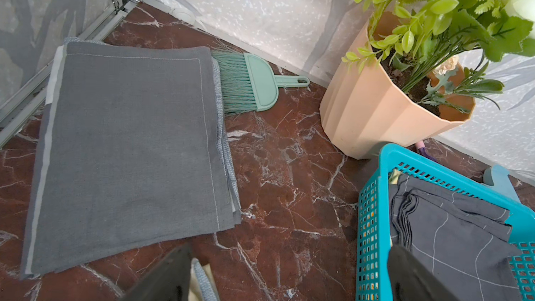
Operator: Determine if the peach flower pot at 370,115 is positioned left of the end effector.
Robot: No.
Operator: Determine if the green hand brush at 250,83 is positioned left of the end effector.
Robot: Yes.
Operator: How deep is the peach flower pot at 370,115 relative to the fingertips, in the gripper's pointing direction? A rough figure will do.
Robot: 0.25 metres.
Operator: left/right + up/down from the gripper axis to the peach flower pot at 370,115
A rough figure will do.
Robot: 0.12 metres right, 0.06 metres down.
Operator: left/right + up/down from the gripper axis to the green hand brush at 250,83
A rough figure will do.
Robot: 0.07 metres left, 0.05 metres down.
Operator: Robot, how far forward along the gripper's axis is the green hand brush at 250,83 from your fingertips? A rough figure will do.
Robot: 0.36 metres.
